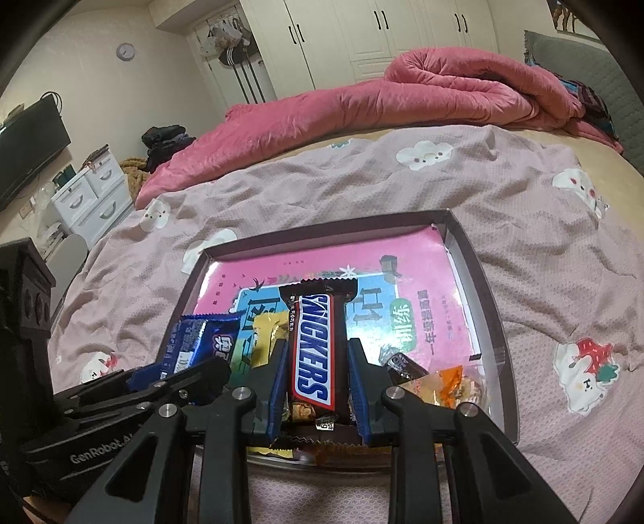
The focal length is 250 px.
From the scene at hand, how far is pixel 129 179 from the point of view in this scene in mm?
1139

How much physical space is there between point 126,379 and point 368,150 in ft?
1.431

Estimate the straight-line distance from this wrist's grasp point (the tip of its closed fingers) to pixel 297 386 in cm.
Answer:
3.4

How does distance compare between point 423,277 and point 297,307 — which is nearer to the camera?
point 297,307

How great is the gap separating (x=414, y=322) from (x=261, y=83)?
3293 millimetres

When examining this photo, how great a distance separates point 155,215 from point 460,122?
79.2 centimetres

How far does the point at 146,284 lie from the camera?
32.6 cm

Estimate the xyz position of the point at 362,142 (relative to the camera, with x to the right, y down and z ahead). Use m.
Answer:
(0.080, -0.256, 0.399)

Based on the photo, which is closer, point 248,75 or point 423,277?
point 423,277

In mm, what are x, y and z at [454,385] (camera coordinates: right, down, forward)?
(73, 56, 110)

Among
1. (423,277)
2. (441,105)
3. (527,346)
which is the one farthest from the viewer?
(441,105)

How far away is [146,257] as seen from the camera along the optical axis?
0.373 m

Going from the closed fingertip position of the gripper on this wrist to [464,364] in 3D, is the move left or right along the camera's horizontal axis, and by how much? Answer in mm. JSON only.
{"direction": "right", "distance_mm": 97}

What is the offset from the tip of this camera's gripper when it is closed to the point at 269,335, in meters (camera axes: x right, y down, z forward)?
(-0.038, 0.004, 0.050)

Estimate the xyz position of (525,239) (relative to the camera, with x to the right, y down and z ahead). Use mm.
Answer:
(204, -42, 178)

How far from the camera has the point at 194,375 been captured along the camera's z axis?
0.119 metres

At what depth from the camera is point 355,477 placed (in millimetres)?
129

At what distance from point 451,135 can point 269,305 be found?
399 mm

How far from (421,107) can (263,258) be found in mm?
548

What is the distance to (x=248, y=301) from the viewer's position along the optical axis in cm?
25.6

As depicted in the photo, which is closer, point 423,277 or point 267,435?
point 267,435

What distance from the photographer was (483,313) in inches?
6.48

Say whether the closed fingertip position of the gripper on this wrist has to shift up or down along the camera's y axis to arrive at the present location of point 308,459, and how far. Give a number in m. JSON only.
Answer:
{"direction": "down", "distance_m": 0.087}

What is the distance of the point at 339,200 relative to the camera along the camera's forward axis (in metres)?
0.304

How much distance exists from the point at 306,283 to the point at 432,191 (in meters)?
0.225

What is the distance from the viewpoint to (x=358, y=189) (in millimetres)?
314

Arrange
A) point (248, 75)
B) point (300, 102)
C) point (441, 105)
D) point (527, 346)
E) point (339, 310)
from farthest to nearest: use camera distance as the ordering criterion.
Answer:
point (248, 75) > point (300, 102) > point (441, 105) > point (527, 346) > point (339, 310)
